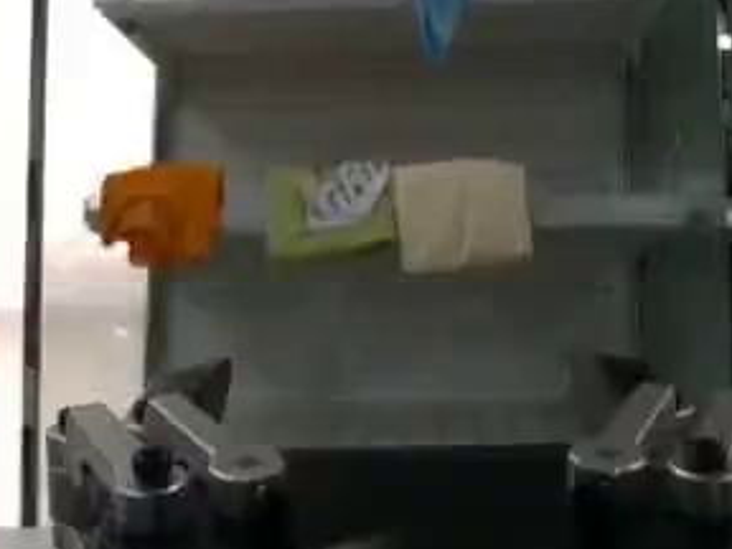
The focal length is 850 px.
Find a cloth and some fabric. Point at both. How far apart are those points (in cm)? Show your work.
Cloth: pixel (458, 199), depth ≈ 121.4 cm
Fabric: pixel (329, 217), depth ≈ 122.0 cm
Gap in the image plane ≈ 18.8 cm
Depth gap = 122.0 - 121.4 = 0.6 cm
Straight-line distance = √(gap in the image plane² + depth gap²) = √(18.8² + 0.6²) = 18.8 cm
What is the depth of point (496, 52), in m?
1.606
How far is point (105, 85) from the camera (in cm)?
142.2
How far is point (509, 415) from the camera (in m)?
1.436
